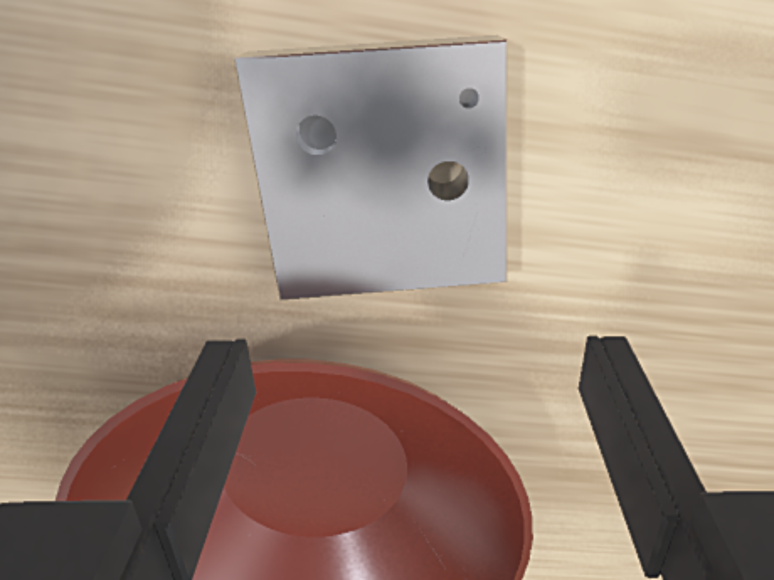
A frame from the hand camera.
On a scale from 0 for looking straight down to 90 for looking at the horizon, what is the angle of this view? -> ~29°
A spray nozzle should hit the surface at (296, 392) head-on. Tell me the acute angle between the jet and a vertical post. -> ~34°
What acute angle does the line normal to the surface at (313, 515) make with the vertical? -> ~0°
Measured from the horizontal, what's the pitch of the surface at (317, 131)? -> ~0°
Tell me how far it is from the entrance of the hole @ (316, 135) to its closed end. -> ~0.2 inches
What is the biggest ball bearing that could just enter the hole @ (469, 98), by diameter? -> ~0.2 inches
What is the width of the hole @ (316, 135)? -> ~0.4 inches
